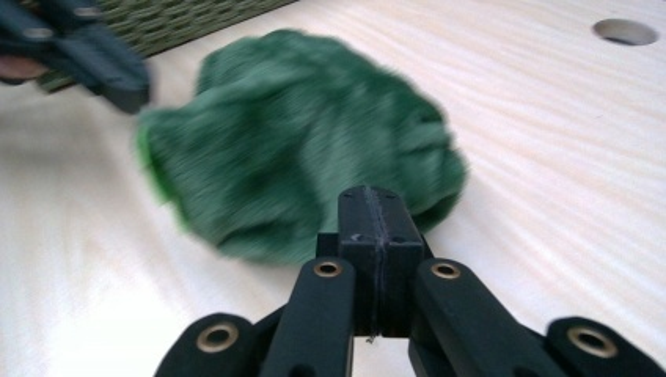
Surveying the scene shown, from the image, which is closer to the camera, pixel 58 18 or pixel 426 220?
pixel 426 220

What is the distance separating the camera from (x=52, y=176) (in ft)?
0.823

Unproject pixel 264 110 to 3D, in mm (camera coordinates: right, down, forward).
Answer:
(-26, -29, 129)

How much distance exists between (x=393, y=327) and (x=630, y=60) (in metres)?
0.338

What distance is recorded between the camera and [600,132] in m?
0.232

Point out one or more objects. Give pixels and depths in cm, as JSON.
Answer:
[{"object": "cloth", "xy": [307, 134], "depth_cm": 13.2}]

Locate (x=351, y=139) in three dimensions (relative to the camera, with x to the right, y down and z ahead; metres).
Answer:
(0.007, -0.018, 0.127)

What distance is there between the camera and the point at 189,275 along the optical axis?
0.191 m

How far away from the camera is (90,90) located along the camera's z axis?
0.173 m

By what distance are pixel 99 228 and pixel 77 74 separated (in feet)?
0.321

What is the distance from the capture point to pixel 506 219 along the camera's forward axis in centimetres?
19.6

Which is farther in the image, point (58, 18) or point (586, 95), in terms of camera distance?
point (586, 95)

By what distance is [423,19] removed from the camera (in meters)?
0.349

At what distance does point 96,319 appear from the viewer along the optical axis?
0.180 meters

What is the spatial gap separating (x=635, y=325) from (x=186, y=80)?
14.02 inches

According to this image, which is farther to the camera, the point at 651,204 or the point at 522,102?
the point at 522,102

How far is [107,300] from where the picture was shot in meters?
0.186

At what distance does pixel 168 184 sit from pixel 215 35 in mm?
283
